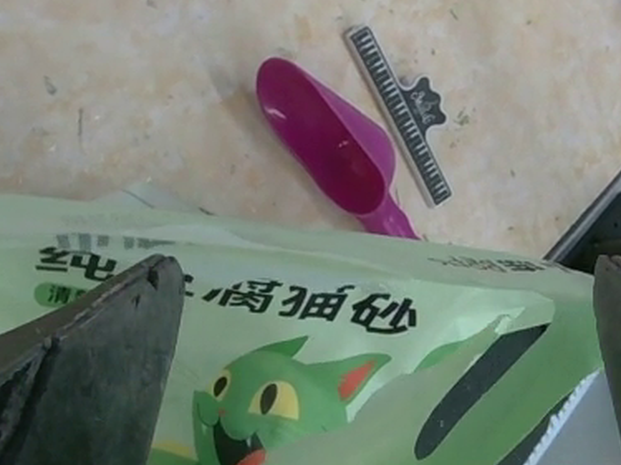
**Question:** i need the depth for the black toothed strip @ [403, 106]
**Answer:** 52.4 cm

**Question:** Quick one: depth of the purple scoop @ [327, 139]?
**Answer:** 44.4 cm

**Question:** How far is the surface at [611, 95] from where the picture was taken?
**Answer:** 71.7 cm

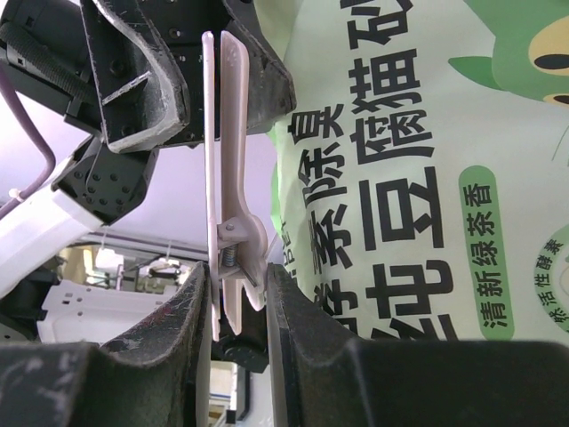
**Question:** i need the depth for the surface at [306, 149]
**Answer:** 15.8 cm

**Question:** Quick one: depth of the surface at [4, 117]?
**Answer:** 56.5 cm

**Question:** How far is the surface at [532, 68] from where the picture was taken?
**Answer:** 14.4 cm

